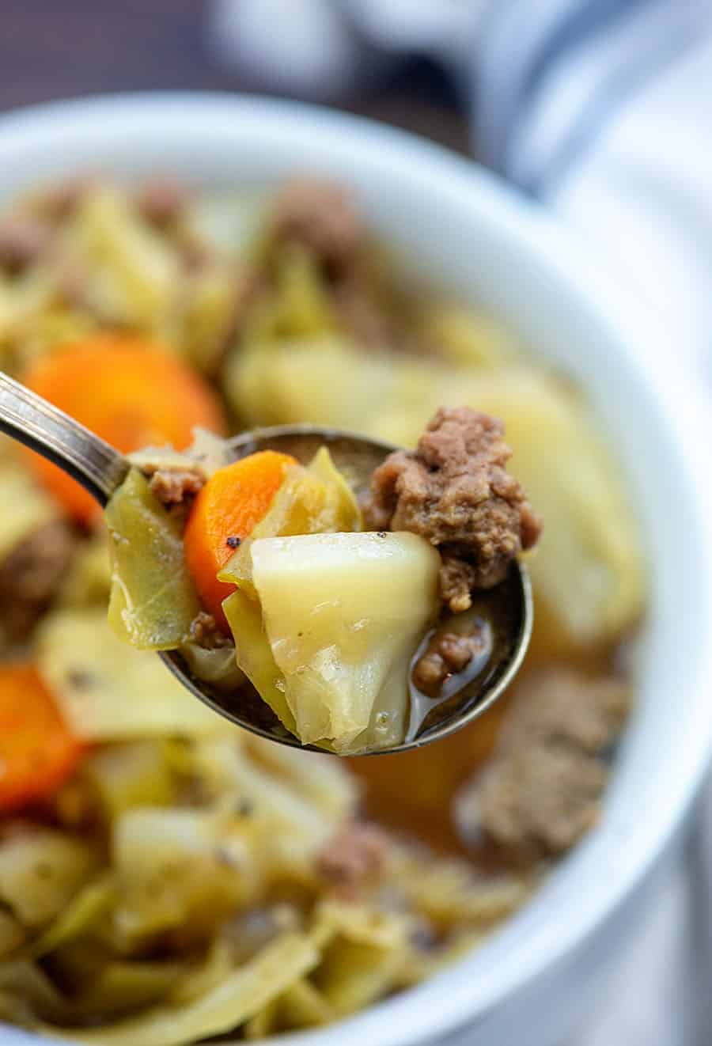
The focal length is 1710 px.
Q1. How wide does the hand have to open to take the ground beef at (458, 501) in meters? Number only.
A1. 0.019

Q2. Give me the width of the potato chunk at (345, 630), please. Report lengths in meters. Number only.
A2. 0.021

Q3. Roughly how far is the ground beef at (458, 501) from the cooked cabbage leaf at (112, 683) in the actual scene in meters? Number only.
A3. 0.078

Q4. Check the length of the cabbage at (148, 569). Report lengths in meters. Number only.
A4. 0.020

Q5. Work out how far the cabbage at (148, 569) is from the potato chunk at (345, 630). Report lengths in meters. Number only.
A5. 0.024

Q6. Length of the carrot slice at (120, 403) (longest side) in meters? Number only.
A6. 0.030

